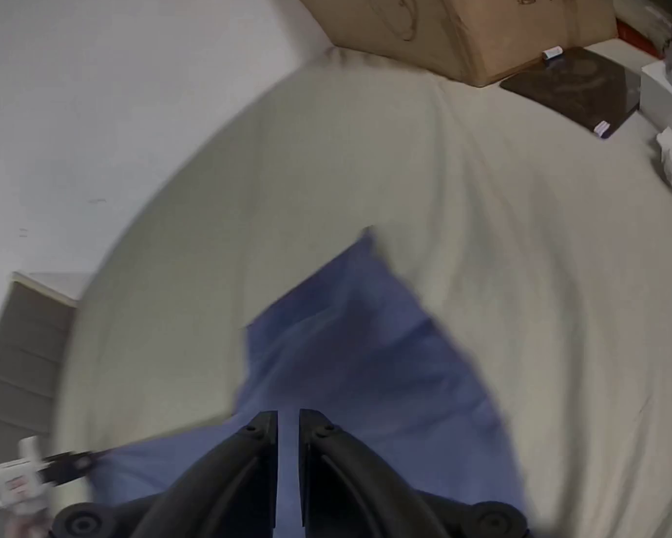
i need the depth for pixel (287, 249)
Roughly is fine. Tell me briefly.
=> Looks like 316 mm.
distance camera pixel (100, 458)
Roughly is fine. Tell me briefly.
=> Depth: 294 mm.
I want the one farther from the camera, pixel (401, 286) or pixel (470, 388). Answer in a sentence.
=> I think pixel (401, 286).
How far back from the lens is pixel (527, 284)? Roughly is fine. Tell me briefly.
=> Maybe 182 mm.
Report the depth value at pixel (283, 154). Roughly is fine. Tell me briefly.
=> 434 mm or so.
